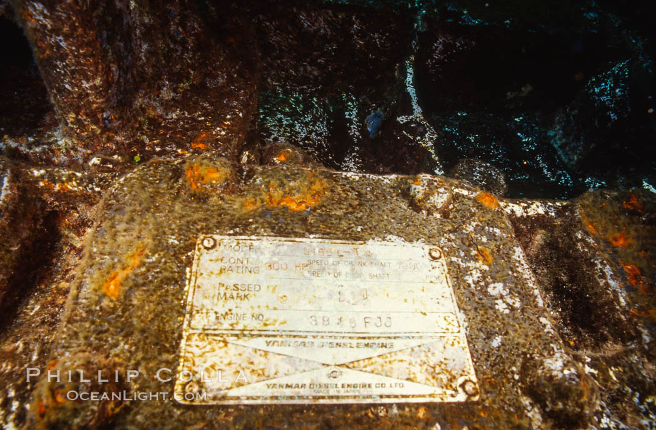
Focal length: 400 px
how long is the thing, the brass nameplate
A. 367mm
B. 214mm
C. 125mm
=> C
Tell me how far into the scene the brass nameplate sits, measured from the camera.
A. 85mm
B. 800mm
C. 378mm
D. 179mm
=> D
